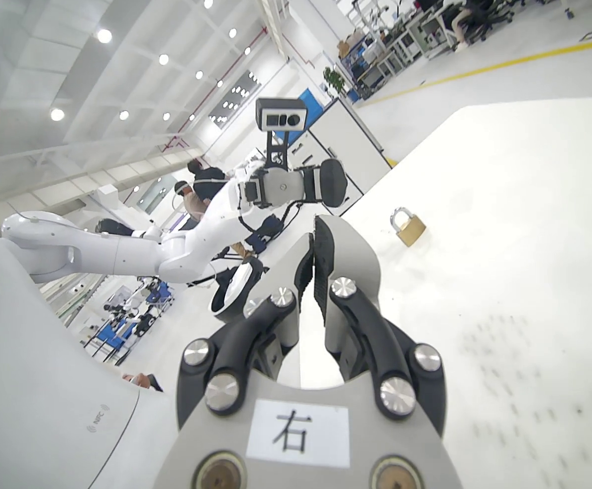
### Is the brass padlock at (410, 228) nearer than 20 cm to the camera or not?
no

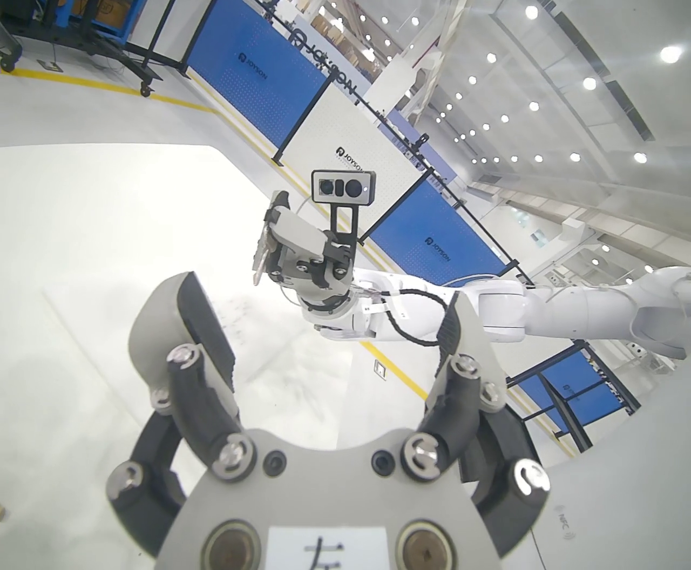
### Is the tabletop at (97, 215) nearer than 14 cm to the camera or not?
no

